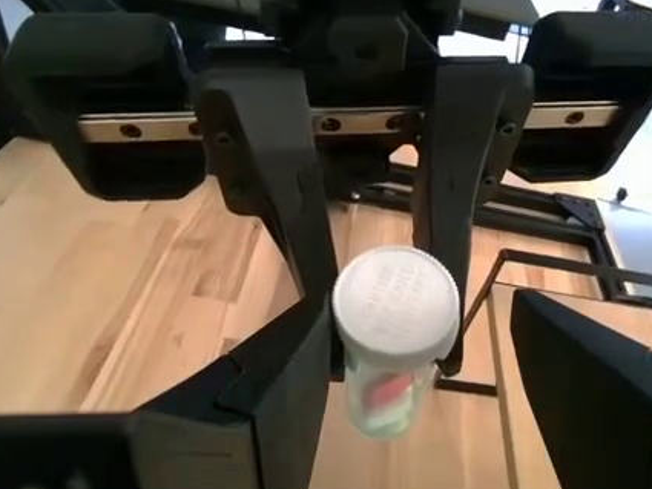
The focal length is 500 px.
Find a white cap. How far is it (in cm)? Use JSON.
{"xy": [395, 293], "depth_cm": 9.9}
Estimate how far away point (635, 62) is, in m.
0.14
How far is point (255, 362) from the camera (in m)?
0.07
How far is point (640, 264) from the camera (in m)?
1.95
